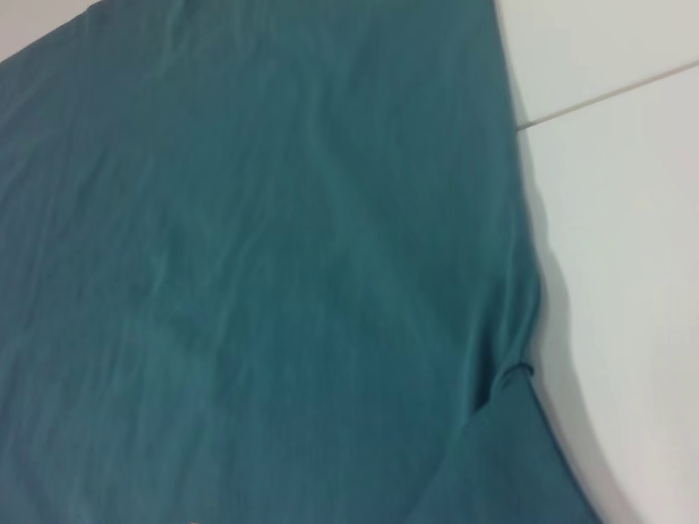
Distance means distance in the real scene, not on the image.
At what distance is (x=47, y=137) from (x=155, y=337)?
0.25 meters

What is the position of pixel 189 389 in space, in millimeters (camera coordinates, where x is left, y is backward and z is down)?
(85, -368, 68)

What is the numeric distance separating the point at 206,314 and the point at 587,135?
22.0cm

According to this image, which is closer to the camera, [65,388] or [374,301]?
[374,301]

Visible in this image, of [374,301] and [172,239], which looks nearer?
[374,301]

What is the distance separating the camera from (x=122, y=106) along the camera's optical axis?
0.52m

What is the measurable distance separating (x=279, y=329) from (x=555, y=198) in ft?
0.50

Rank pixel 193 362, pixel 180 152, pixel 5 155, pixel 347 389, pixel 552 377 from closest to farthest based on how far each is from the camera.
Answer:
1. pixel 552 377
2. pixel 347 389
3. pixel 193 362
4. pixel 180 152
5. pixel 5 155

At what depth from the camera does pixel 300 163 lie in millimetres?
403

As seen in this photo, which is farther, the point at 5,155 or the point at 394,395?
the point at 5,155

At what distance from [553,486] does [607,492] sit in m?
0.02

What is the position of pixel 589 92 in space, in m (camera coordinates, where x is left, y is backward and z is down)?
(-0.114, -0.327, -0.081)

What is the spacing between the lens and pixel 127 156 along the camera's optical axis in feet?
1.61

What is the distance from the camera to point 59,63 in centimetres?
60.5

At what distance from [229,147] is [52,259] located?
0.501ft

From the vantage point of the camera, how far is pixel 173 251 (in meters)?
0.42

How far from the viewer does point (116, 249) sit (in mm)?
453

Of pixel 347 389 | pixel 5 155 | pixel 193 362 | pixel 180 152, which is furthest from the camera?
pixel 5 155

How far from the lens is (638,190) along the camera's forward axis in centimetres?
29.3

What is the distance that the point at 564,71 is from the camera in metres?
0.34

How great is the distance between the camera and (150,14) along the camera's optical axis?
564 millimetres

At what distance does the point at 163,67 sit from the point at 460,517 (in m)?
0.40

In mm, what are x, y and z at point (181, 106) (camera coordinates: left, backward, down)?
(117, -486, -109)
